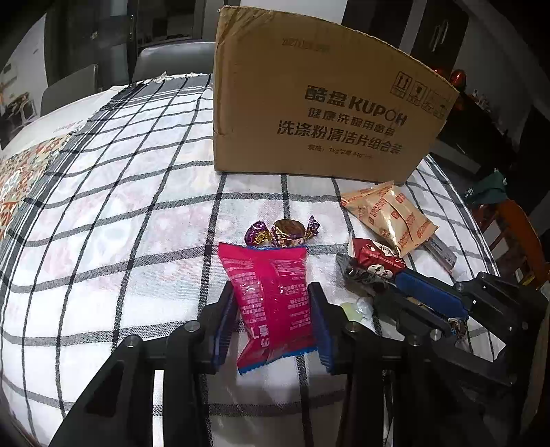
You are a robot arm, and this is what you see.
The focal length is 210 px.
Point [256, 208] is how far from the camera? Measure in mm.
174 mm
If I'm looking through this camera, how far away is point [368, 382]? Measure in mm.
48 mm
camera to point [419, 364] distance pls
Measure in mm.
49 mm
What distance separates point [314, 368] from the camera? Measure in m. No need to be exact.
0.11 m
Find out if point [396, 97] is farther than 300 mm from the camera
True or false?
false
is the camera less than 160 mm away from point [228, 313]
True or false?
true
